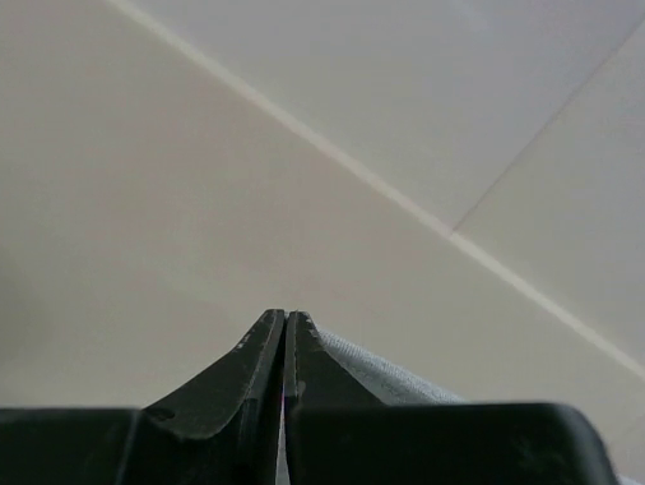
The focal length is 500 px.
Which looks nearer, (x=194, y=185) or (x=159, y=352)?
(x=194, y=185)

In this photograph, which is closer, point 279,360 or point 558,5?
point 279,360

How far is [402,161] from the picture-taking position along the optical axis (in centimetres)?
58.3

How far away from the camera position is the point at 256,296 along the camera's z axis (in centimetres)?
62.9

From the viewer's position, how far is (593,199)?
64.6 centimetres

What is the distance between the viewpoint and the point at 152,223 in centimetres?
56.7

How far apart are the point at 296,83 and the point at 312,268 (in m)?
0.221

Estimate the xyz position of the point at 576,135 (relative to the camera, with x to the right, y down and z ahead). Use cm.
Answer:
(30.1, -12.6, 60.7)

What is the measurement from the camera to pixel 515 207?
633 mm

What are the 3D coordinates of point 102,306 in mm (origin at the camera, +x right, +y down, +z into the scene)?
(-275, 80, 605)

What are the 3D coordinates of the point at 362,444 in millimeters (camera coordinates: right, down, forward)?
(3, 13, 31)

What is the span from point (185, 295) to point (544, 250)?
471mm

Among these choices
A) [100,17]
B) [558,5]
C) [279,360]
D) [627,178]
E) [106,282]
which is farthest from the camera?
[627,178]

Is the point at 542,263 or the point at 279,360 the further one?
the point at 542,263

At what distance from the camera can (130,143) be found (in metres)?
0.524

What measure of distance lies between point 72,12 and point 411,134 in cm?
36.5

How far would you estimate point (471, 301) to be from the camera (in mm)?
682

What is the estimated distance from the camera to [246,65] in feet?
1.680

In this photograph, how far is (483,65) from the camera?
556 millimetres

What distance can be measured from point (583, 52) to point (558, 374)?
0.465m

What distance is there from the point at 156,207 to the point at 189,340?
0.190 meters

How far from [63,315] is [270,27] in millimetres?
422

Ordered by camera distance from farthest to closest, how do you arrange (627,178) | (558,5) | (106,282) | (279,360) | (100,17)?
(627,178)
(106,282)
(558,5)
(100,17)
(279,360)
